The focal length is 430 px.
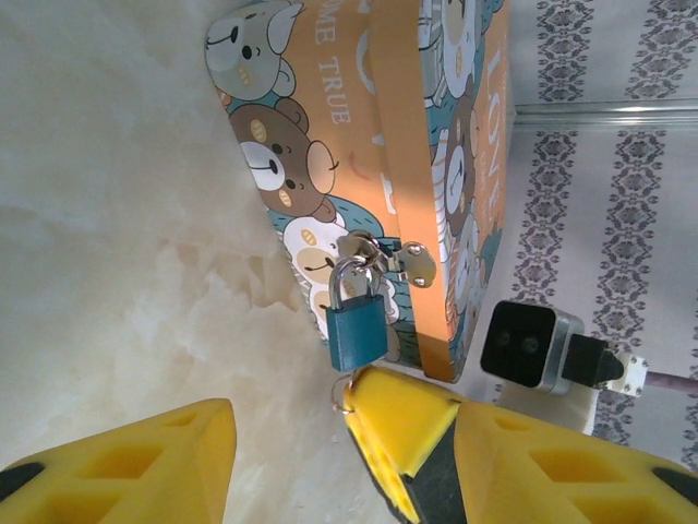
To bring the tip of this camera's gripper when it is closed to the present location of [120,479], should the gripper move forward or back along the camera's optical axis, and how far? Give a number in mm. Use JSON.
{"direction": "back", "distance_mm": 34}

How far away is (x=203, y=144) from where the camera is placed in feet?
0.467

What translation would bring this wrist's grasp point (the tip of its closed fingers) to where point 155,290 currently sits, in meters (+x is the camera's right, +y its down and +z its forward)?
(-0.059, -0.026, 0.039)

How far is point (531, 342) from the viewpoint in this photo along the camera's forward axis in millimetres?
214

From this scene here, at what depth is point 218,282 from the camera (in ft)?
0.516

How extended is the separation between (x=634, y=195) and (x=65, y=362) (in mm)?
844

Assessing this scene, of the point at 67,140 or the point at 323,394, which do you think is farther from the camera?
the point at 323,394

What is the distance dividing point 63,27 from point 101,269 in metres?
0.059

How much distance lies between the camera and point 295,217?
0.172 metres

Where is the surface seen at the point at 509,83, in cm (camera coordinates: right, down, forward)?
(27.9, -30.2, 70.8)

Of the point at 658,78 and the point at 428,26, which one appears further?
the point at 658,78

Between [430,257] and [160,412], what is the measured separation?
10.5cm

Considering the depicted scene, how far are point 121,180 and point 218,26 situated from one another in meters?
0.059

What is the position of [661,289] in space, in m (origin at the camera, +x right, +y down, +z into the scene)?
(0.508, 0.038, 0.674)

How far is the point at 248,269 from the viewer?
0.561 feet

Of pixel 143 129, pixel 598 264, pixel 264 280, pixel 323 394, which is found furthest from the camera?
pixel 598 264

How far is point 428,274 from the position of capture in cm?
15.7

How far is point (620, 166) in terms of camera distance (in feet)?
2.423

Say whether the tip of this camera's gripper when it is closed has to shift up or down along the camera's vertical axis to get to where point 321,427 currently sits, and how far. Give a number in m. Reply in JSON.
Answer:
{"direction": "down", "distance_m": 0.059}

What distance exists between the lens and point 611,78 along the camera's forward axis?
2.246ft

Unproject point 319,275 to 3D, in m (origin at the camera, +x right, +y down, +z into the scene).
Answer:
(-0.010, 0.004, 0.191)

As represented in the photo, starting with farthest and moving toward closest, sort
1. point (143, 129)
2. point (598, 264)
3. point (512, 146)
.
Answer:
1. point (512, 146)
2. point (598, 264)
3. point (143, 129)

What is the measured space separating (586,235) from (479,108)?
678mm

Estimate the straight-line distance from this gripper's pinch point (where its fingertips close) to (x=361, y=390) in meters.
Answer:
0.077

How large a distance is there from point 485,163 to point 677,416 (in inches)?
26.44

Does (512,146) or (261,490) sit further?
(512,146)

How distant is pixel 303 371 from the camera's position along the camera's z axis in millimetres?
221
